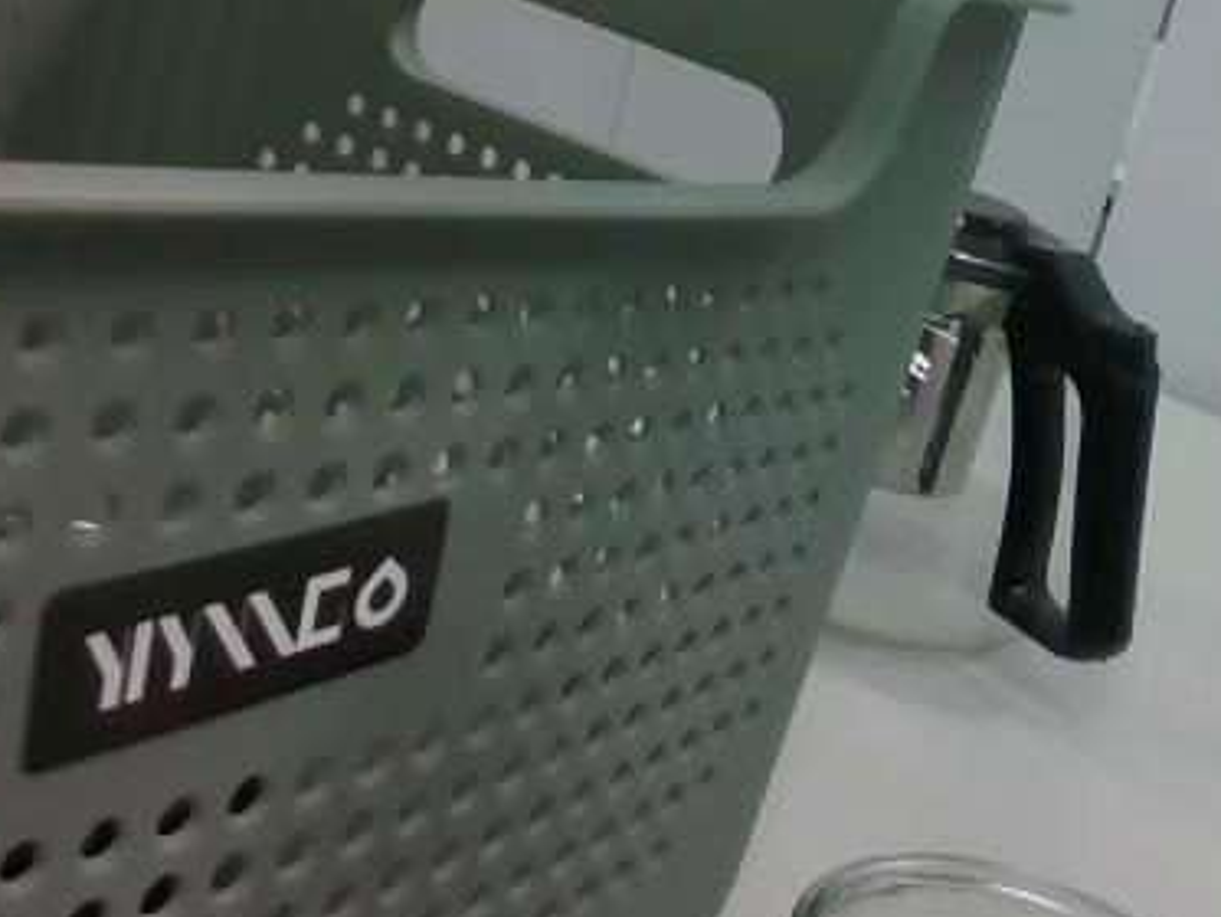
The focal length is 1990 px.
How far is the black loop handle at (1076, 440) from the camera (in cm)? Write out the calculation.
Physical size: about 10.8 cm
Opposite edges: (1064, 655), (1087, 257)
Size in pixels = sqrt((1087 - 1064)^2 + (655 - 257)^2) = 399 px
Depth = focal length * physical size / size in pixels = 1990 * 10.8 / 399 = 53.9 cm
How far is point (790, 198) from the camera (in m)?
0.297
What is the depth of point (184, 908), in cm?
24.4
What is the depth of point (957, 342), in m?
0.552
